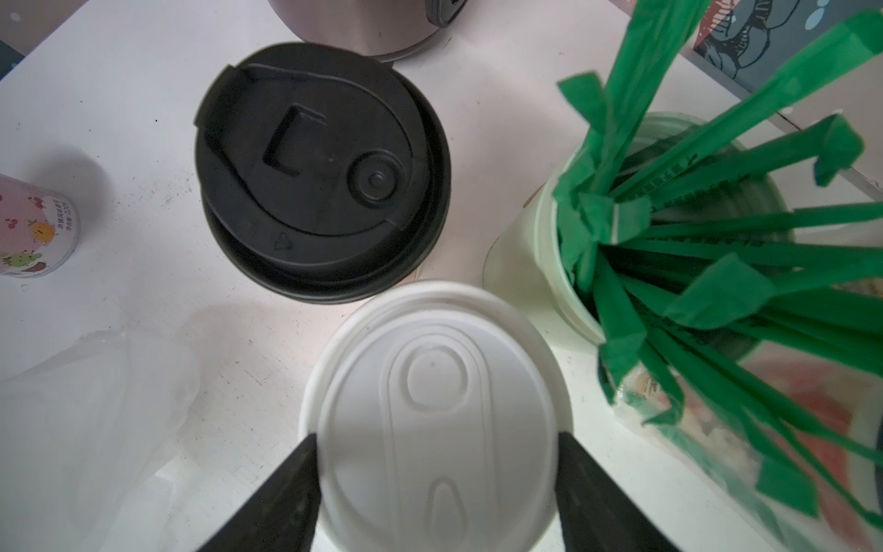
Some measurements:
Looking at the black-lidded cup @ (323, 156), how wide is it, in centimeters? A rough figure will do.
8cm.
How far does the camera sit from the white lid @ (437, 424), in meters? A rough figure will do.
0.09m.
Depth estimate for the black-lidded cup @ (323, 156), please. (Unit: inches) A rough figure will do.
4in.
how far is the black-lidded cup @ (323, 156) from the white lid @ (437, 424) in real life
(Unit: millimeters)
84mm.
